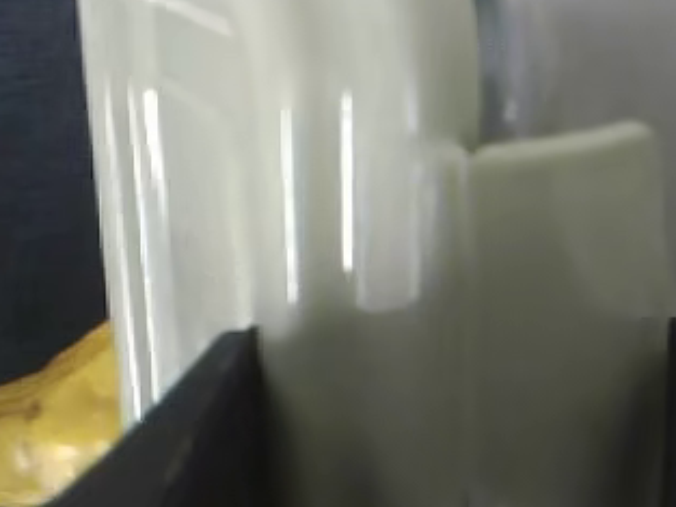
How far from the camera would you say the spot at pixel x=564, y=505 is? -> Around 102 mm
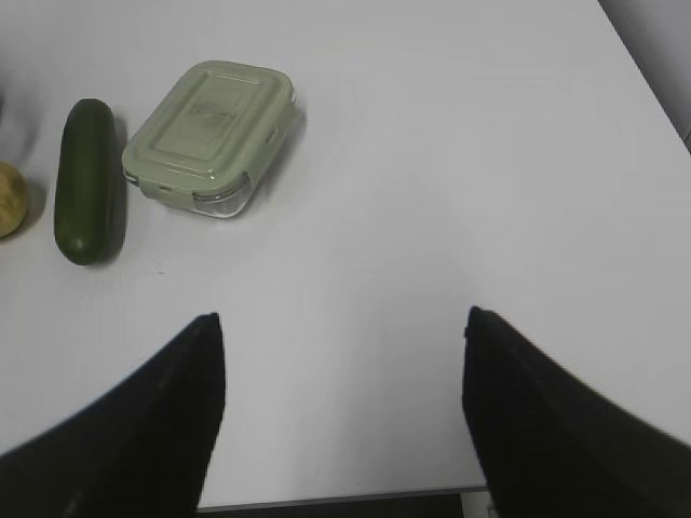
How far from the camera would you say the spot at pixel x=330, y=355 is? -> Around 359 mm
